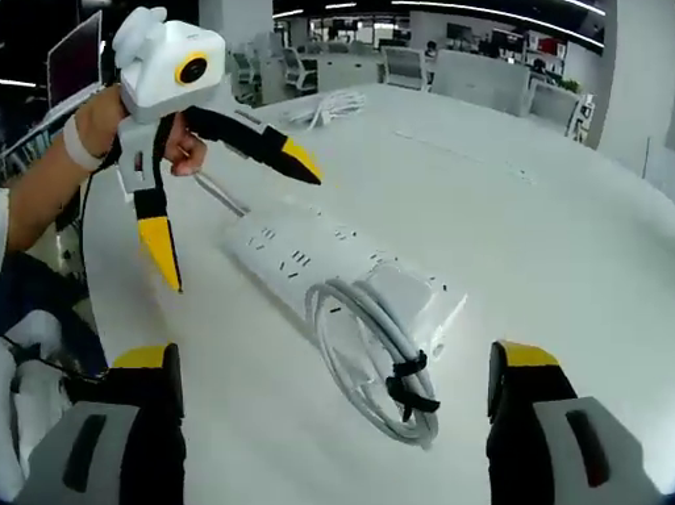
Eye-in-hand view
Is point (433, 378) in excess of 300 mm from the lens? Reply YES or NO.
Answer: NO
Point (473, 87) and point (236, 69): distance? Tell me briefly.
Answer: ~4134 mm
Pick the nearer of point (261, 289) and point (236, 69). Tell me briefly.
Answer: Point (261, 289) is closest.
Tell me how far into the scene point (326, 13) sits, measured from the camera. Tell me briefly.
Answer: 3874 mm from the camera.
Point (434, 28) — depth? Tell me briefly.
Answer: Estimated at 3560 mm.
